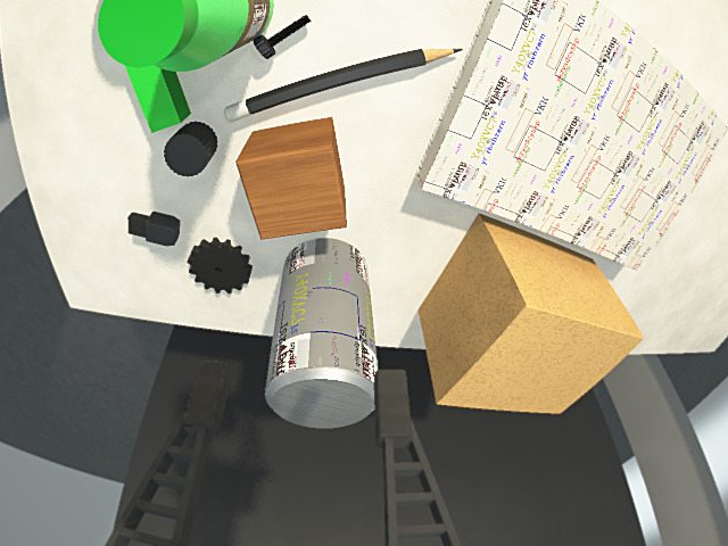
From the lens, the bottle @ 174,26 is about 8.3 cm away.
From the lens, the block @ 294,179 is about 19.1 cm away.
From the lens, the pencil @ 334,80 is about 19.6 cm away.
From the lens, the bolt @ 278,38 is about 17.7 cm away.
